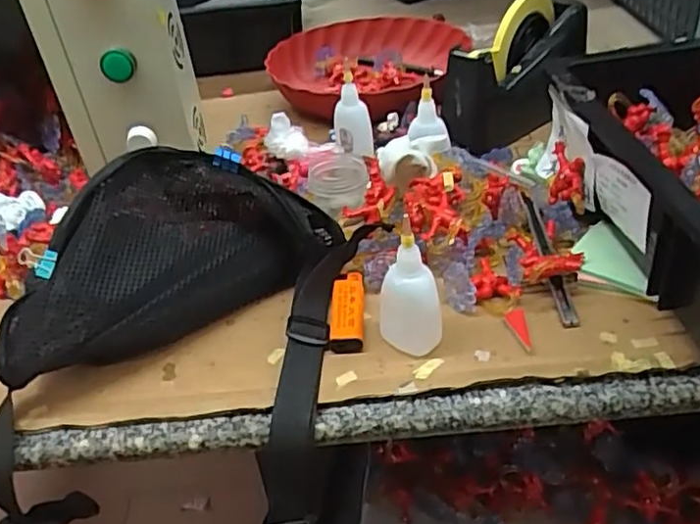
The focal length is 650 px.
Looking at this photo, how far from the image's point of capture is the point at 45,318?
43.5cm

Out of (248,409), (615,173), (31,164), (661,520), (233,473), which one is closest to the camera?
(248,409)

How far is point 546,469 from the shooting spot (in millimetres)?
613

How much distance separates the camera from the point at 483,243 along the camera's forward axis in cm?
52.8

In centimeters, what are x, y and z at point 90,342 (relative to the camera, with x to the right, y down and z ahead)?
(-17.5, 5.4, 43.1)

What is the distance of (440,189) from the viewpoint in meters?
0.548

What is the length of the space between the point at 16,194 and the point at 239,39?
1.383ft

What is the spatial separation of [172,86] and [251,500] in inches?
34.41

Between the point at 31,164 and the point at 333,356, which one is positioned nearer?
the point at 333,356

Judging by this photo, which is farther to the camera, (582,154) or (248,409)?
(582,154)

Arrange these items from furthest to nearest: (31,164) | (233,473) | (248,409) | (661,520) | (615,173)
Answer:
1. (233,473)
2. (31,164)
3. (661,520)
4. (615,173)
5. (248,409)

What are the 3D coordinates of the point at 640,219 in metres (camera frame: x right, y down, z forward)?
(0.203, -0.029, 0.456)

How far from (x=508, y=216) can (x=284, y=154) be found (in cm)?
23.4

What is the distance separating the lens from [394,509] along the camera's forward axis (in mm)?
627

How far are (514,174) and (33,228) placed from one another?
18.06 inches

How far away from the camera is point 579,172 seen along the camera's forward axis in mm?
520

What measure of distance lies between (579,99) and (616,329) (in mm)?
185

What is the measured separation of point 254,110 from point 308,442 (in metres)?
0.582

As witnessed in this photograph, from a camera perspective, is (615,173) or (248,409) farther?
(615,173)

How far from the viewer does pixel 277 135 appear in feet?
2.161

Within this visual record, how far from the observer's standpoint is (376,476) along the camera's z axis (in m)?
0.637

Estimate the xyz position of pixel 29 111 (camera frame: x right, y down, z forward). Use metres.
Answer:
(-0.373, -0.176, 0.754)

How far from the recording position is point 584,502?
603 mm
